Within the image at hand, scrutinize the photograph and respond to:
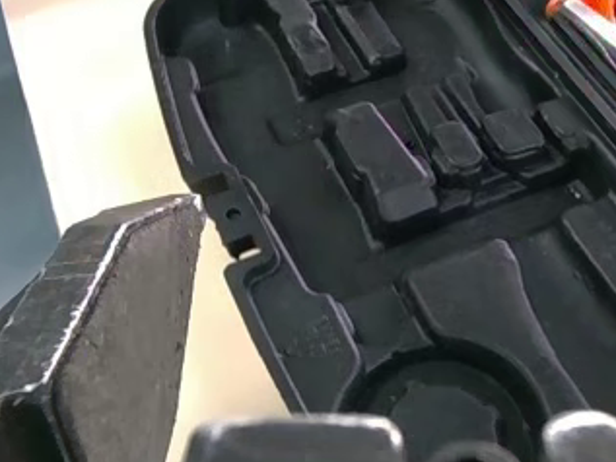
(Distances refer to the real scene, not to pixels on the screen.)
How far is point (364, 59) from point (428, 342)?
0.117 m

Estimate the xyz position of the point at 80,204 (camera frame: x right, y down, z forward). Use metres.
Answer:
(-0.077, -0.009, 0.270)

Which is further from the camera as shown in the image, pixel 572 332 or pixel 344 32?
pixel 344 32

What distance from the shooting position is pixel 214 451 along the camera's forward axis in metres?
0.052

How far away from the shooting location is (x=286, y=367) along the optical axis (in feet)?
0.696

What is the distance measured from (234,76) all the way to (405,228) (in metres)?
0.094

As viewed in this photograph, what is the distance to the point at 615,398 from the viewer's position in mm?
208

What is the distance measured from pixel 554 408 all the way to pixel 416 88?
12.4 cm

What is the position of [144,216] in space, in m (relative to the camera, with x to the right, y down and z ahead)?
(-0.017, -0.002, 0.083)

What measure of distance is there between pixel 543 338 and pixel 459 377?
2.6 centimetres

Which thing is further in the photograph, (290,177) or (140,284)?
(290,177)

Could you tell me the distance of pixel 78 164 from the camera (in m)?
0.281

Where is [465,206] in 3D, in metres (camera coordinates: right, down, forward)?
(0.051, -0.008, 0.245)

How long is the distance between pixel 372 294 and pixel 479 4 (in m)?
0.128

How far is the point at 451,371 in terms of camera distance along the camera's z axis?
21.4 centimetres

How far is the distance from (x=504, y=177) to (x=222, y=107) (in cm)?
10.5

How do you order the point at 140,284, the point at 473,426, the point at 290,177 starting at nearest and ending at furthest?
the point at 140,284 → the point at 473,426 → the point at 290,177

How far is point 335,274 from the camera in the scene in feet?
0.787

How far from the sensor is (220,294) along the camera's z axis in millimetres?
245

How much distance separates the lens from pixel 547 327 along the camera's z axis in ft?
0.721

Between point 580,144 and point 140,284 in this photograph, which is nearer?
point 140,284

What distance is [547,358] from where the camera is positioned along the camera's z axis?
0.684ft

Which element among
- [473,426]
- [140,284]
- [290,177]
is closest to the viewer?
[140,284]
